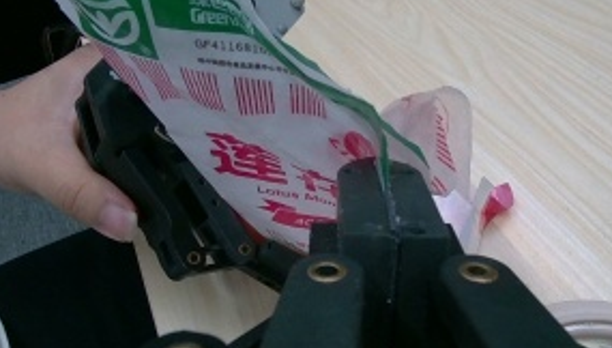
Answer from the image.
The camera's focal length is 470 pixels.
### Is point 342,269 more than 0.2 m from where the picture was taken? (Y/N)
N

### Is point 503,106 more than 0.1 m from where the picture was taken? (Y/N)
Y

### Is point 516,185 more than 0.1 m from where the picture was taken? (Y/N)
Y

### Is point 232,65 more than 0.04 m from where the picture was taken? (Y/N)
Y

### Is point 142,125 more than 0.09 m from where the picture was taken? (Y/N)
Y

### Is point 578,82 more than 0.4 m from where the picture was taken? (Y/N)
N

